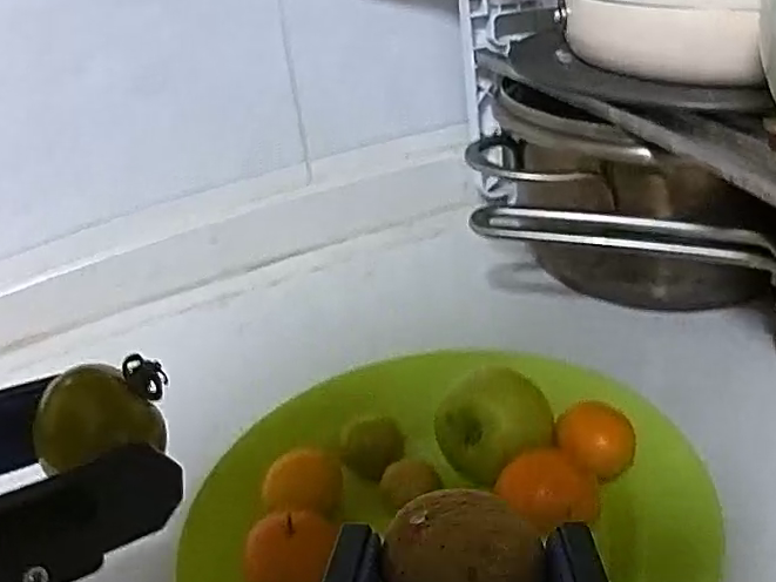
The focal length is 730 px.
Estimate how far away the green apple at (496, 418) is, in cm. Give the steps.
Actual size ≈ 4.9 cm
Edge pixels: (443, 455), (540, 389)
Size in the image = √((540 - 443)² + (455 - 389)²) = 117 px
Depth = focal length · actual size / size in the image = 730 · 4.9 / 117 = 30.6 cm
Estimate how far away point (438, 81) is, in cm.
49.7
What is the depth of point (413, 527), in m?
0.11
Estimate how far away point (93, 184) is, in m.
0.43
